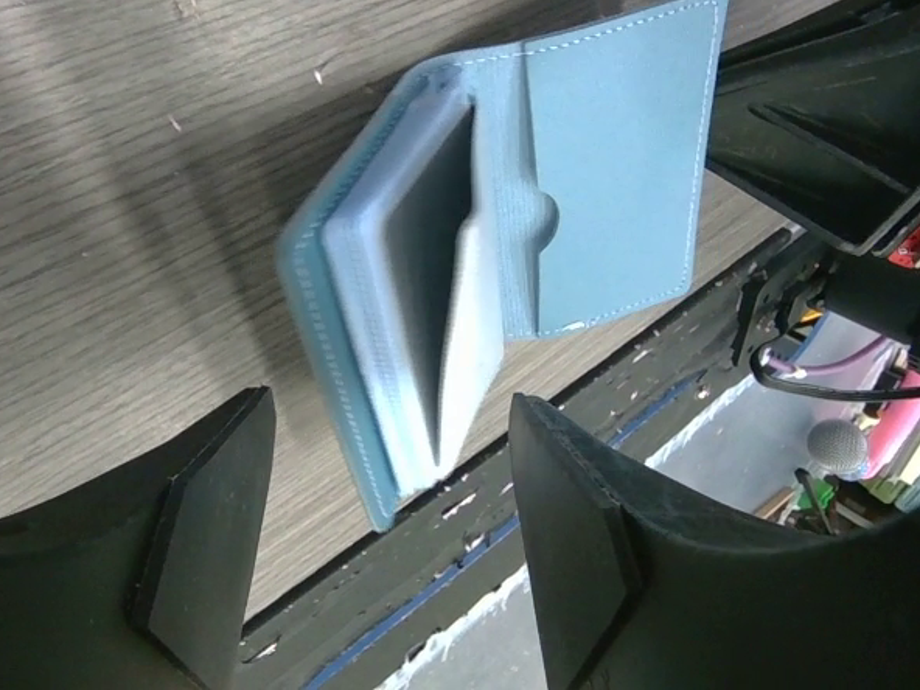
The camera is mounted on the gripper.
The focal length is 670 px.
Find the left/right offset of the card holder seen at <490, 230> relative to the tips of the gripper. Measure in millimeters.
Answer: I'd say 28 mm right.
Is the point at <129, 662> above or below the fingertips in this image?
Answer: In the image, the point at <129, 662> is below the fingertips.
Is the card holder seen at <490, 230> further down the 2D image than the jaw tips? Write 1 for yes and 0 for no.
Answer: 0.
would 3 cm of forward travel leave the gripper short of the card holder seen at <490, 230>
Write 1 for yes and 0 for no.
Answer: 1
